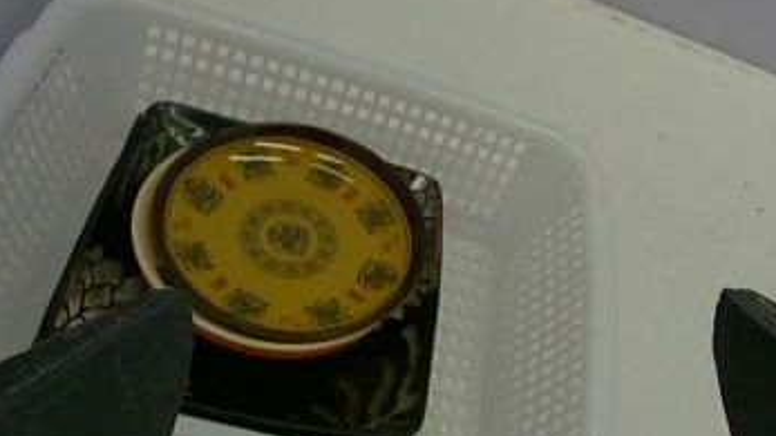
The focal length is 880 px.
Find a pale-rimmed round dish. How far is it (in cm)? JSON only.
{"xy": [159, 249], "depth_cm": 43.5}
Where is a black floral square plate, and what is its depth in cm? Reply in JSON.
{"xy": [356, 387], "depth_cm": 46.1}
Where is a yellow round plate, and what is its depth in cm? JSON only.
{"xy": [294, 240], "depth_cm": 47.8}
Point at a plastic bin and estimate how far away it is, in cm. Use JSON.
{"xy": [535, 311], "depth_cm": 54.0}
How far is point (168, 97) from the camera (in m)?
0.538
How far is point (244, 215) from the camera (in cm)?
47.7
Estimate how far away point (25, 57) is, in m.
0.449
